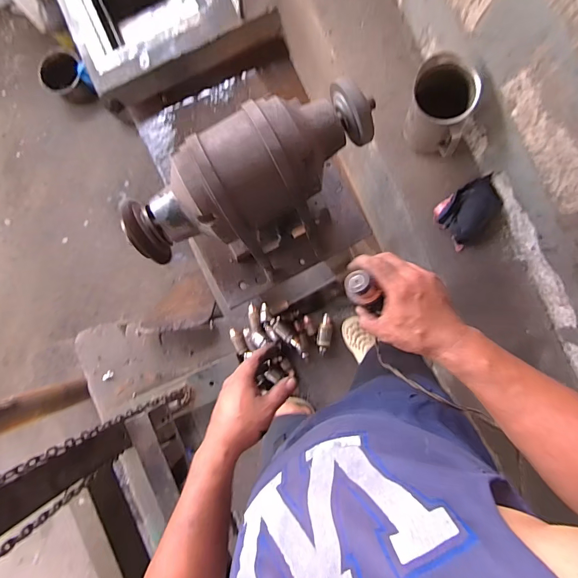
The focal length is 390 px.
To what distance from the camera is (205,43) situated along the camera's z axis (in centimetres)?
147.3

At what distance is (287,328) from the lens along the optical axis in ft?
4.745

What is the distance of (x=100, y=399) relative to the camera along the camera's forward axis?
1.541 m

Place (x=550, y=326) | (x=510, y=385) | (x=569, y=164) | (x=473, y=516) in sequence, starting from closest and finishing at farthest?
1. (x=473, y=516)
2. (x=510, y=385)
3. (x=569, y=164)
4. (x=550, y=326)

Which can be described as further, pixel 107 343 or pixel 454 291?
pixel 107 343

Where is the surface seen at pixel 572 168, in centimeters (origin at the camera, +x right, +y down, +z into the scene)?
(48.9, -20.8, 66.5)

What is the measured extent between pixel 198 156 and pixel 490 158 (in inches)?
27.42

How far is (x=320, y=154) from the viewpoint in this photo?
21.83 inches

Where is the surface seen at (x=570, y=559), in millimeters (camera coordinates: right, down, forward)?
(155, 149, 212)

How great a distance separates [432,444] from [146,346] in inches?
52.67

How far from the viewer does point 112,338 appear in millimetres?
1552

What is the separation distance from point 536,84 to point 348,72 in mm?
503

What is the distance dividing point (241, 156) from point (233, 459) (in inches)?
15.46

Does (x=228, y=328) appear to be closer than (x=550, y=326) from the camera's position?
No

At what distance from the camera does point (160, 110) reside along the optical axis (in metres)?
1.596

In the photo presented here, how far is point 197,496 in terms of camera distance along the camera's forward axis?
45.6 centimetres

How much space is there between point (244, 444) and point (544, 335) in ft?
2.634

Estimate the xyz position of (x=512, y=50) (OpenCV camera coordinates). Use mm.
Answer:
(392, -419, 676)

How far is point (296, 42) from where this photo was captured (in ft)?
4.501

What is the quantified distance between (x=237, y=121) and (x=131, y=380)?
129.1cm

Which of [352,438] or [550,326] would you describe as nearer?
[352,438]

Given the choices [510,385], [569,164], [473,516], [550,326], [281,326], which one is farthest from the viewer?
[281,326]

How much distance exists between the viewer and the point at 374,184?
1.183 metres
